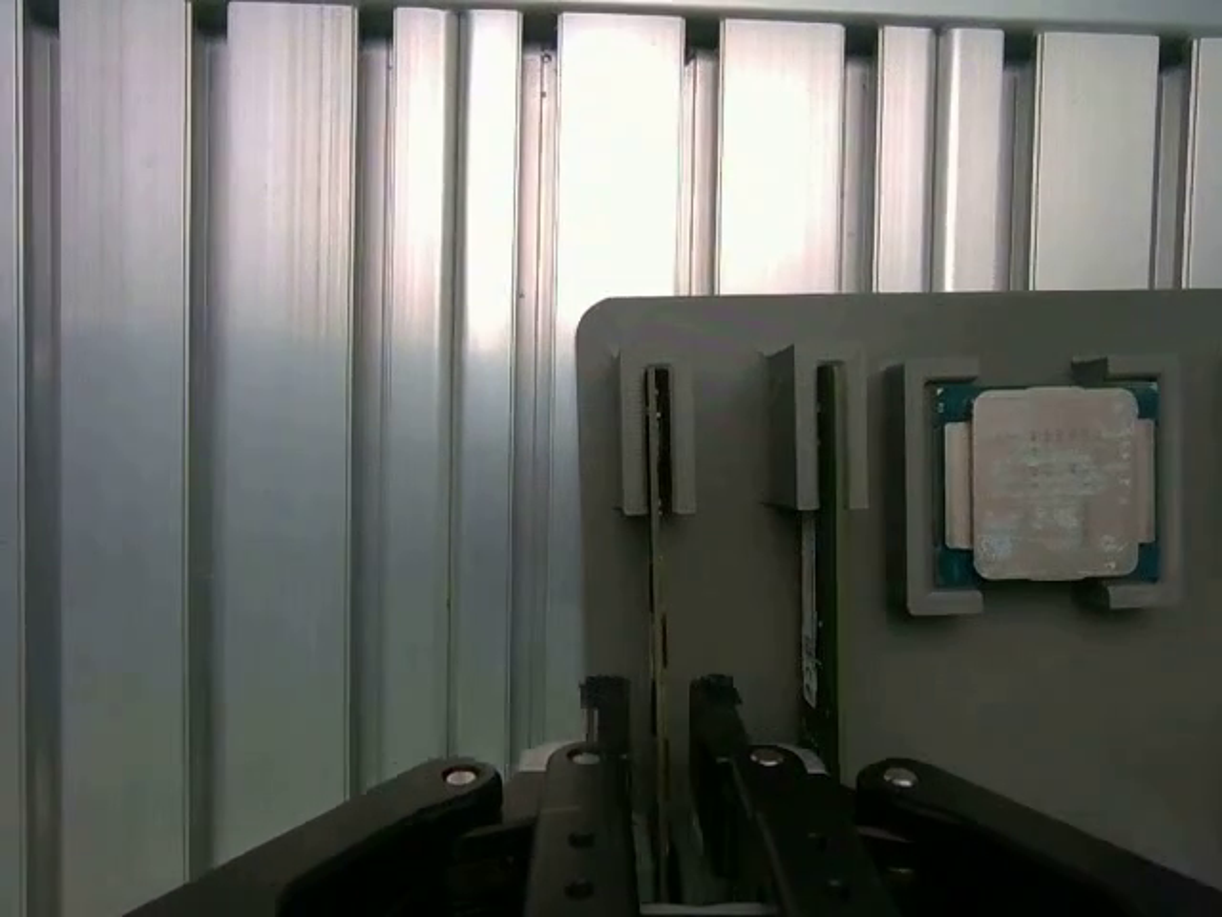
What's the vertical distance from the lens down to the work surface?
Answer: about 183 mm
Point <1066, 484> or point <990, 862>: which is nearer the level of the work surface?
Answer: point <1066, 484>
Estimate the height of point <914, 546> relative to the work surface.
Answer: about 18 mm
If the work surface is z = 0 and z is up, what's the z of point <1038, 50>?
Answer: about 0 mm
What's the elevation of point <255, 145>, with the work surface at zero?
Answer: about 0 mm
